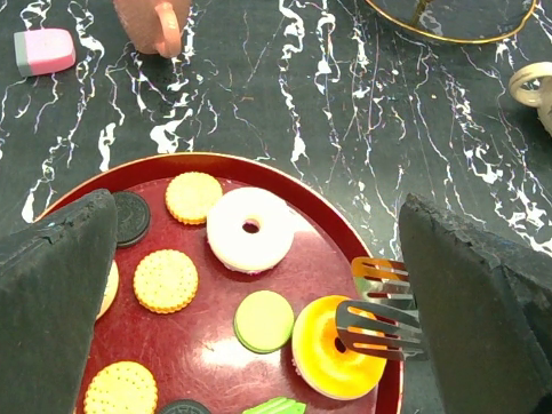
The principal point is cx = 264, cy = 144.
so where's the white donut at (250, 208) relative to the camera? x, y, z please, in cm, axes x right, y down, z forward.
(-1.1, 5.2, 39.9)
